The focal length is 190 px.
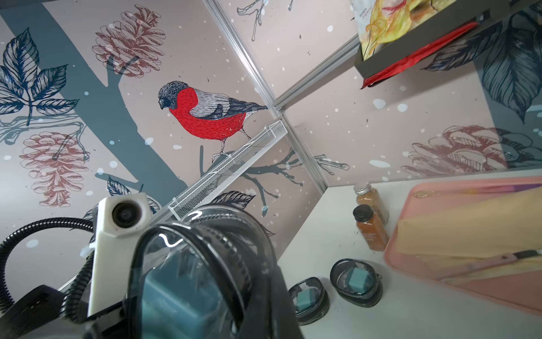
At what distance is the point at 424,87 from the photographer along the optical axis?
48.5cm

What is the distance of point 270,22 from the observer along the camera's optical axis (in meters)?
0.64

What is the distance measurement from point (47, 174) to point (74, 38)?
33.6 cm

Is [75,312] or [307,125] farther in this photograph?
[307,125]

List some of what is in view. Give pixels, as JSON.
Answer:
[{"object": "case", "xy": [200, 276]}]

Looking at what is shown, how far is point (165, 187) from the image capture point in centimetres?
56.6

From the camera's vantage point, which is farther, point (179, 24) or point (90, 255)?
point (179, 24)

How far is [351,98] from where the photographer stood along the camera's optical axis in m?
0.61

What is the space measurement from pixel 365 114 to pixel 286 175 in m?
0.37

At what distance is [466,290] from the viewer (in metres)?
0.31

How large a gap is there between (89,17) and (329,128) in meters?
0.79

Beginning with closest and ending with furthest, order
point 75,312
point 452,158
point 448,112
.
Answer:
point 75,312 → point 448,112 → point 452,158

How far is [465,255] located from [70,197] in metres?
0.84

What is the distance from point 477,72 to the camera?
414 millimetres

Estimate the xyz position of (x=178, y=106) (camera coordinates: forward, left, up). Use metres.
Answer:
(0.616, 0.295, 0.186)

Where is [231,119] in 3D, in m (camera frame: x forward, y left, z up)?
(0.712, 0.140, 0.167)

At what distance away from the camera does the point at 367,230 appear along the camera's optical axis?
44.5 centimetres

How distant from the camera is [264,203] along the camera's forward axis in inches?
29.11
